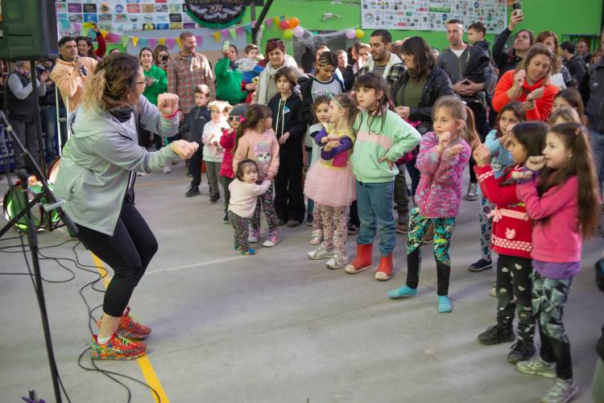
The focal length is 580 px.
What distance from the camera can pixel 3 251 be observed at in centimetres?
534

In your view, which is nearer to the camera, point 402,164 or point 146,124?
point 146,124

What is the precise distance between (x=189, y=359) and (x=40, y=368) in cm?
82

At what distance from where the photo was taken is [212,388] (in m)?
2.97

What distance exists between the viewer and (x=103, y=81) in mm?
3000

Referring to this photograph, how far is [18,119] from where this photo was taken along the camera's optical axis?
8.26 meters

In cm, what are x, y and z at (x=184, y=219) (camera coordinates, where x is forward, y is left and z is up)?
(635, 129, -19)

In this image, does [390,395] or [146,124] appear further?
[146,124]

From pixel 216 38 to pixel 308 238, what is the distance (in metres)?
7.52

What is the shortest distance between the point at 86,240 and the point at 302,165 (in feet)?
10.1

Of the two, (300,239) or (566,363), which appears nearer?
(566,363)

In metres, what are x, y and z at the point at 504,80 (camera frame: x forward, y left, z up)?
(4.62, -1.61, 0.96)

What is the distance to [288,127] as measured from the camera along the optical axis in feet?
18.5

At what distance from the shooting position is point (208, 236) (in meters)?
5.70

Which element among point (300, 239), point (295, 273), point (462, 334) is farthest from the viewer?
point (300, 239)

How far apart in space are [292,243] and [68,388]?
8.95 ft

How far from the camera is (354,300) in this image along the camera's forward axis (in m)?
4.05

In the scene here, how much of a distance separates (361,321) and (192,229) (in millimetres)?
2730

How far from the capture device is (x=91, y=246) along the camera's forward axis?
3.13 meters

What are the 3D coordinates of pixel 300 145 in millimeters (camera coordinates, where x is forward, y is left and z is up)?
(5859, 12, 569)

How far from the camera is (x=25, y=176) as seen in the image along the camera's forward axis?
2549 millimetres

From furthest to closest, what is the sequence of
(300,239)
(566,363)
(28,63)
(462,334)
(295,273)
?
(28,63) > (300,239) > (295,273) > (462,334) > (566,363)

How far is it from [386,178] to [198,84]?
471cm
